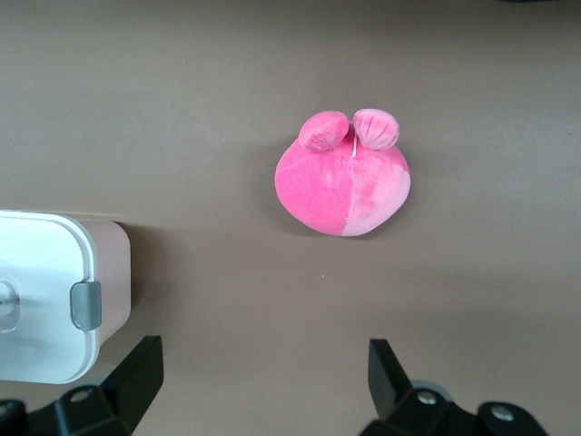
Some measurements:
horizontal and vertical fingertip correction for the toy	right: 73 millimeters / up: 79 millimeters
end effector lateral offset to the lid	left: 310 millimeters
the lid forward offset from the fingertips along the tool axis	296 millimeters
the toy distance from lens	428 millimeters
